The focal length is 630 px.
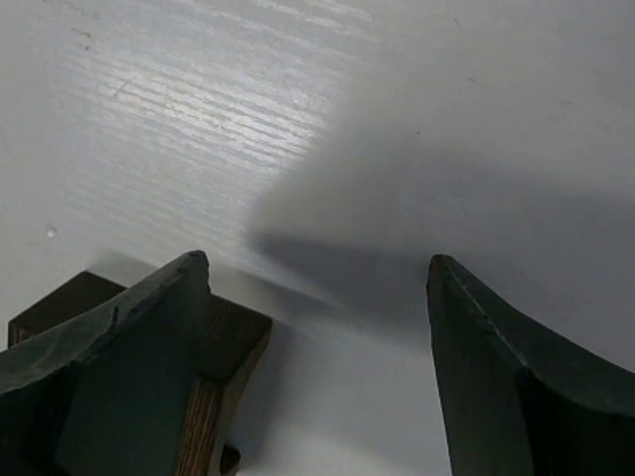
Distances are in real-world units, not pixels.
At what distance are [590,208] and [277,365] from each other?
0.299 ft

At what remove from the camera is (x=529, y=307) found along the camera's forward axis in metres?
0.145

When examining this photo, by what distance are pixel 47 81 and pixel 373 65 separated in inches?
3.41

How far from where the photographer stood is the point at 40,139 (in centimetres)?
17.0

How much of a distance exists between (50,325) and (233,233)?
0.051 meters

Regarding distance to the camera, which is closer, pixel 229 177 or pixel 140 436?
pixel 140 436

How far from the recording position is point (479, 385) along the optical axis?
0.096 meters

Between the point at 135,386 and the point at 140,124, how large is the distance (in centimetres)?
7.8

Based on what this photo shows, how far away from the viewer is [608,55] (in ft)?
0.388

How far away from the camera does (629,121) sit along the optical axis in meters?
0.122

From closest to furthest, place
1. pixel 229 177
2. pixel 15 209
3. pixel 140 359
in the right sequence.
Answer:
1. pixel 140 359
2. pixel 229 177
3. pixel 15 209

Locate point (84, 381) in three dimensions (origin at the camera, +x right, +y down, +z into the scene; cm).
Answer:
(-3.0, 1.8, 8.3)

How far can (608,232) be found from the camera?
0.435 ft

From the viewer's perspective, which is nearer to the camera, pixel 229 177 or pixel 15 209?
pixel 229 177

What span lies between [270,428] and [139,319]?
9.3 centimetres

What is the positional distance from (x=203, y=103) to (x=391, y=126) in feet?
0.151

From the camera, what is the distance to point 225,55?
14.4 cm

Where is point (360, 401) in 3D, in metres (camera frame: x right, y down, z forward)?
(0.012, 0.043, 0.172)

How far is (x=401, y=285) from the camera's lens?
15.4 cm

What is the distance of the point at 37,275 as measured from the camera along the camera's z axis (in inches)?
7.52

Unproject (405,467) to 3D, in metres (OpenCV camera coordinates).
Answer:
(0.024, 0.062, 0.176)

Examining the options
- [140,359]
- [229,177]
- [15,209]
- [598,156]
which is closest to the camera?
[140,359]

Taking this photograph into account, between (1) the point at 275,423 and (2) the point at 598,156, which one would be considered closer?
(2) the point at 598,156
